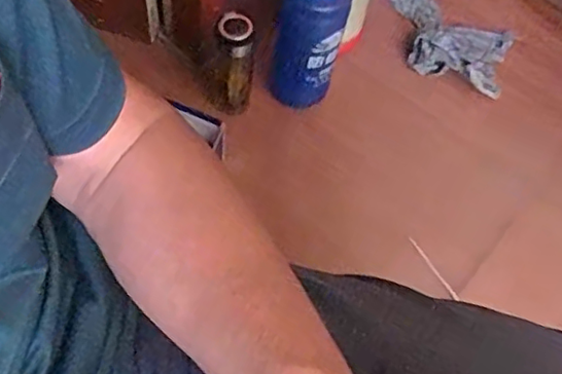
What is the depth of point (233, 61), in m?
0.984
